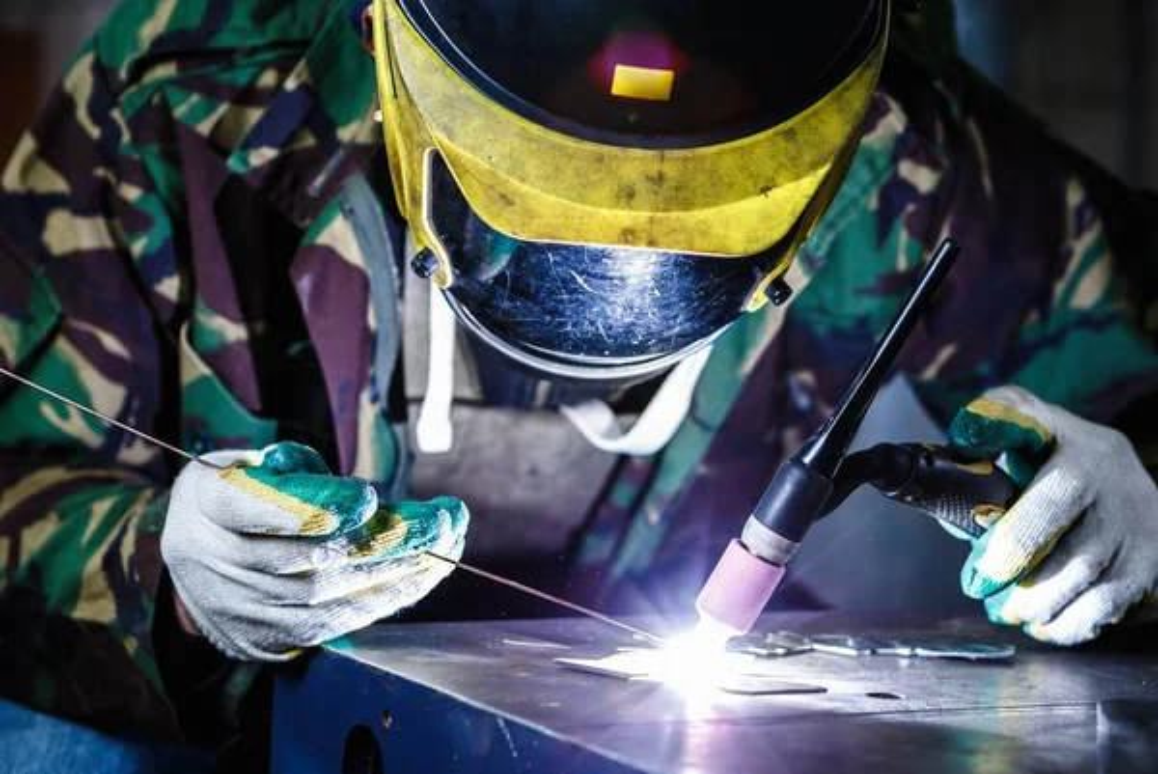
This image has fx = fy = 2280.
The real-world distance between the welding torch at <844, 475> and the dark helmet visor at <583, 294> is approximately 14 cm.
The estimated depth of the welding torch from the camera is 101 cm.
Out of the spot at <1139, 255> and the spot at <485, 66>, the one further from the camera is the spot at <1139, 255>.
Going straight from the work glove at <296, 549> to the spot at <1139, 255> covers 65 cm.
